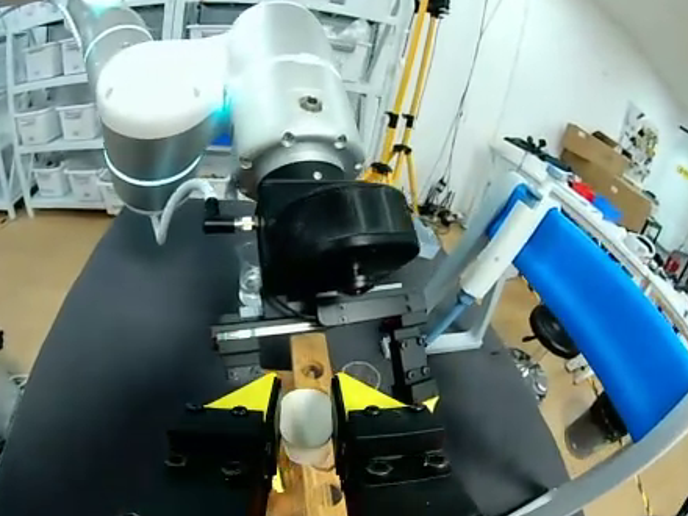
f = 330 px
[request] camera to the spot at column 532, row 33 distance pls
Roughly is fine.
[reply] 1.97 m.
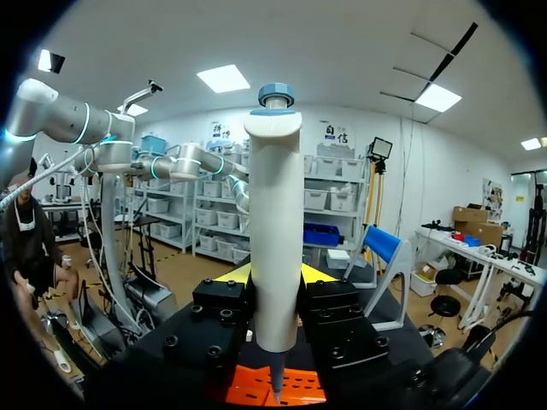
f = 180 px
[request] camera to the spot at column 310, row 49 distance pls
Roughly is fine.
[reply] 1.39 m.
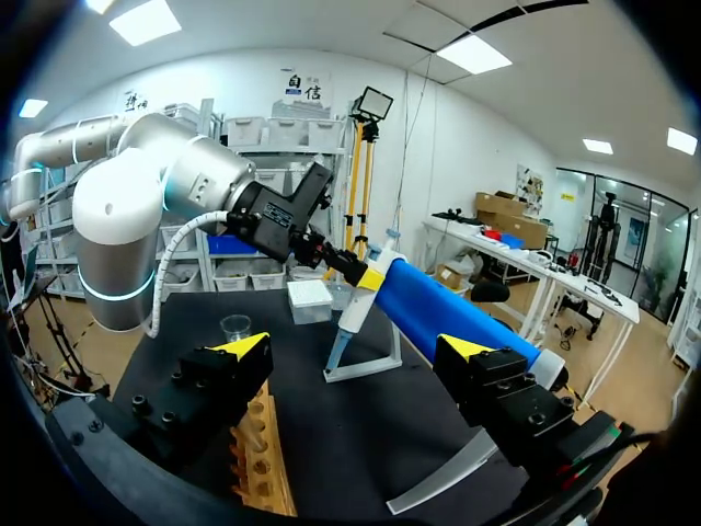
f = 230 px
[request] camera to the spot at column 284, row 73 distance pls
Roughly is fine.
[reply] 1.74 m.
